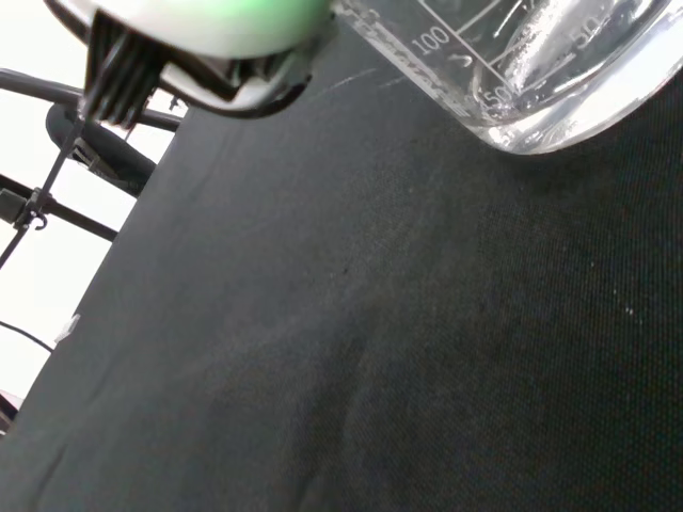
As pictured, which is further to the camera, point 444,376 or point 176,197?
point 176,197

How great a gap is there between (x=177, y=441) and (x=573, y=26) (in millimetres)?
180

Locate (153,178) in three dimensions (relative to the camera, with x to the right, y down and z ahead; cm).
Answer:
(-18.4, -7.6, 63.2)

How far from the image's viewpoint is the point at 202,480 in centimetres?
19.4

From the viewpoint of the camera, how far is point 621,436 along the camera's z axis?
0.093 meters

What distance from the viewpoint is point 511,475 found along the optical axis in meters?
0.105

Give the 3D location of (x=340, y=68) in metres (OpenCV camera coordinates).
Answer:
(-0.002, -0.089, 0.310)

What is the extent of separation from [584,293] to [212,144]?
1.300ft

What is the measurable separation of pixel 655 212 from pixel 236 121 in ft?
1.224

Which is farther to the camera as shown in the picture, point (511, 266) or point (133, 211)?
point (133, 211)

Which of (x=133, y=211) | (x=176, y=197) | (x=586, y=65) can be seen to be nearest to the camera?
(x=586, y=65)

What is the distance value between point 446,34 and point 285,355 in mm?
105

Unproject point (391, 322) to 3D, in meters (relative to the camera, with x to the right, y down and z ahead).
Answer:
(0.011, 0.016, 0.157)

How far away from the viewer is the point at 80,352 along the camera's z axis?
45.2 centimetres

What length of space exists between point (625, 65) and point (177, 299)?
9.85 inches

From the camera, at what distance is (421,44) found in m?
0.131

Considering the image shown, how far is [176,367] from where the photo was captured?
270 mm

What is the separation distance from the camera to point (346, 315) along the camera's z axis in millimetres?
177

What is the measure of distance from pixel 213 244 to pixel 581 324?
0.241m

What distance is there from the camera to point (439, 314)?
14.3 cm

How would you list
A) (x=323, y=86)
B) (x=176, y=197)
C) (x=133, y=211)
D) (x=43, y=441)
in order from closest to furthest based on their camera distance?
(x=323, y=86) < (x=43, y=441) < (x=176, y=197) < (x=133, y=211)

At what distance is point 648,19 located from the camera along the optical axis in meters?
0.118

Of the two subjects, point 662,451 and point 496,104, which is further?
point 496,104
